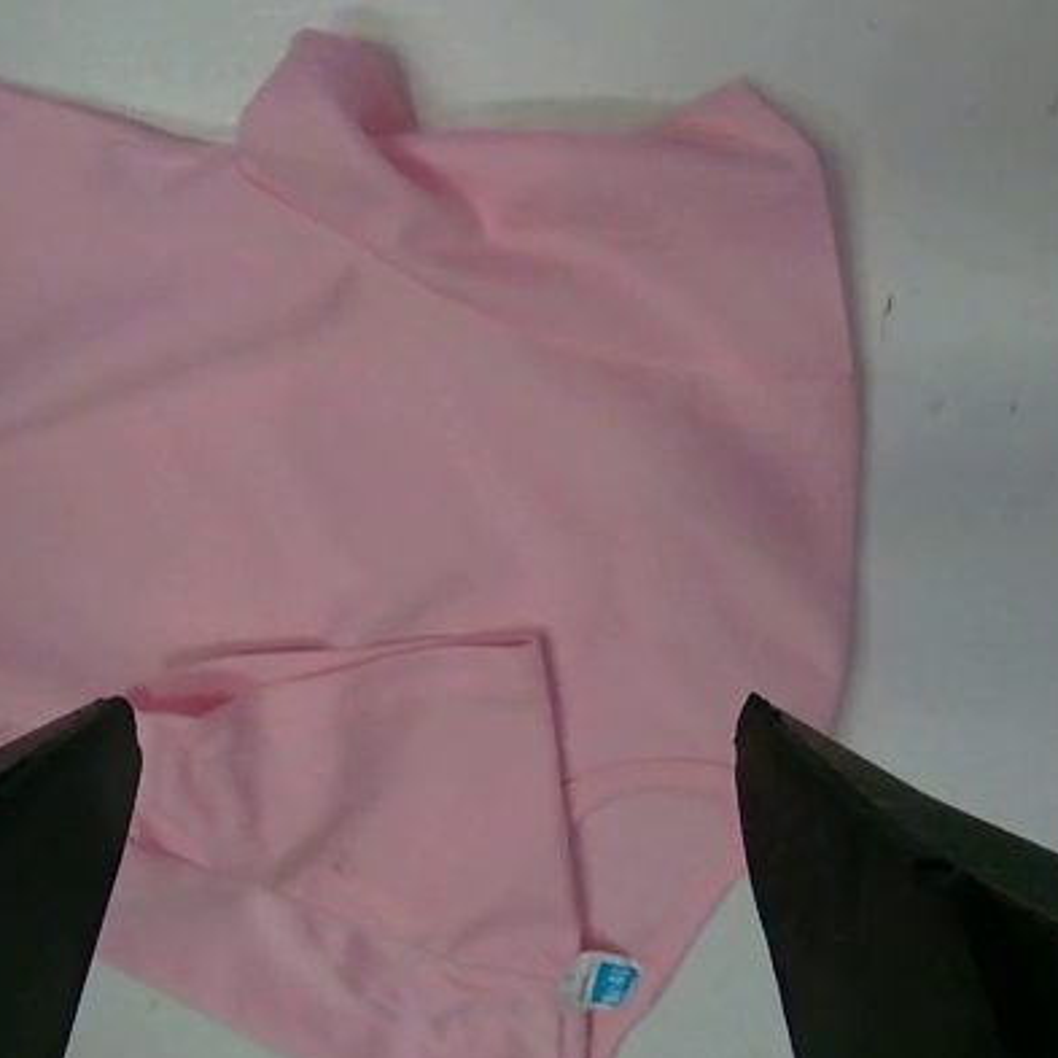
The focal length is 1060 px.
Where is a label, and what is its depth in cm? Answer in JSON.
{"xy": [601, 986], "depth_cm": 38.3}
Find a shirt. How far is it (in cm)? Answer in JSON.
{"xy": [259, 440], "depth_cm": 34.7}
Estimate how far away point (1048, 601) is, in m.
0.304
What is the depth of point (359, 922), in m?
0.399
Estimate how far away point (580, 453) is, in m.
0.323
